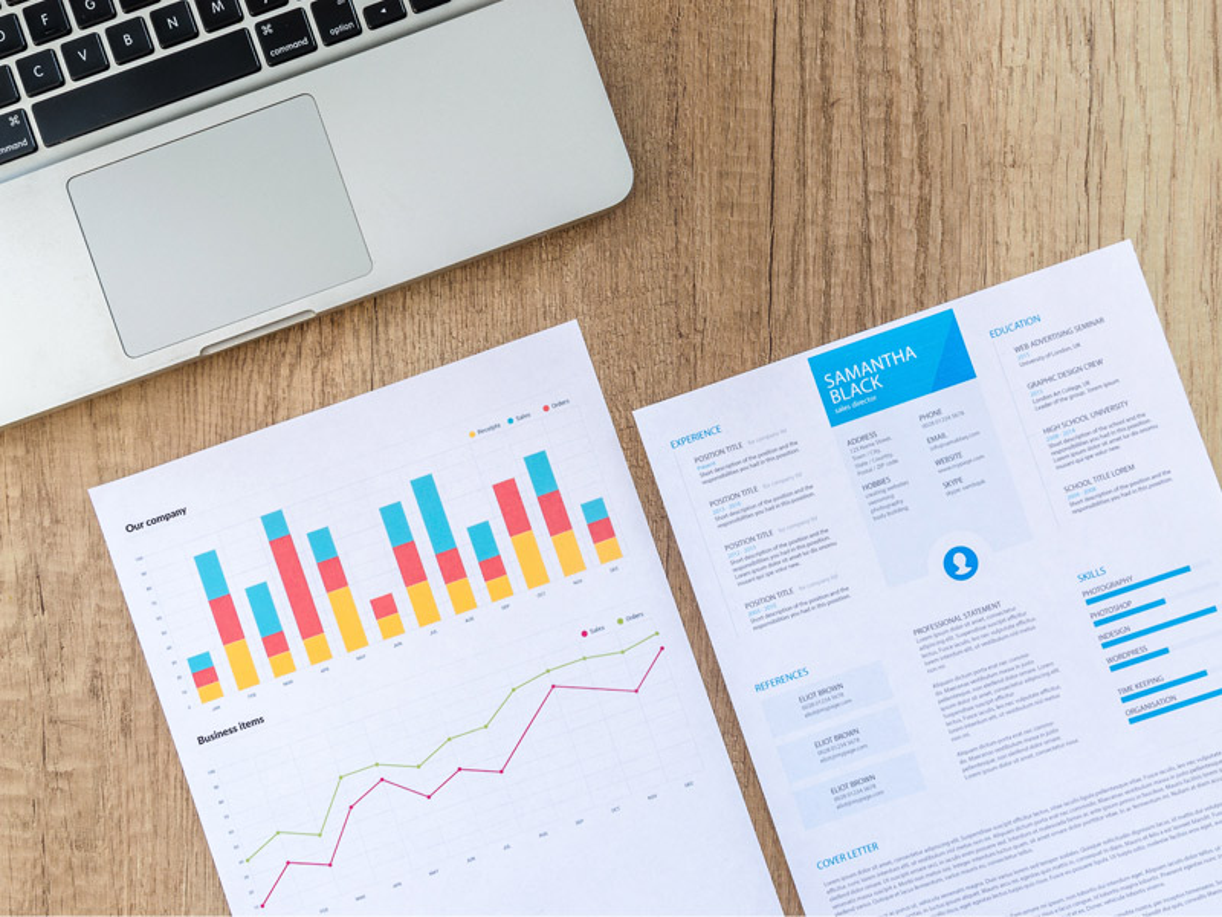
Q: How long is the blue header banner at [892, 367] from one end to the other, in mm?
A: 62 mm
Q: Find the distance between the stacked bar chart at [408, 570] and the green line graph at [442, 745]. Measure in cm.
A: 7.2 cm
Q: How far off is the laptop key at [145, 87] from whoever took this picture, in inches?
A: 21.0 in
